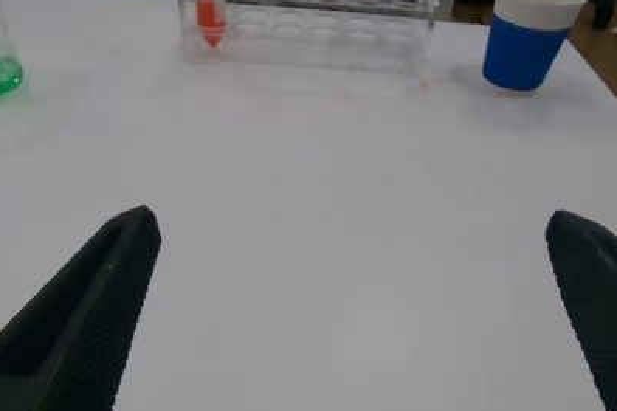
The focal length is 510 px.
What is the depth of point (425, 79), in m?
0.502
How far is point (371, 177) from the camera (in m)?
0.380
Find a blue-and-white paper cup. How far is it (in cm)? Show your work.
Position in the image: (538, 2)
Endpoints: (491, 27), (563, 39)
Size in pixels = sqrt((563 - 491)**2 + (39 - 27)**2) = 73 px
Real size ~ 6.3 cm
Distance = focal length * real size / size in pixels = 510 * 6.3 / 73 = 44.0 cm
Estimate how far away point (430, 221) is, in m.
0.349
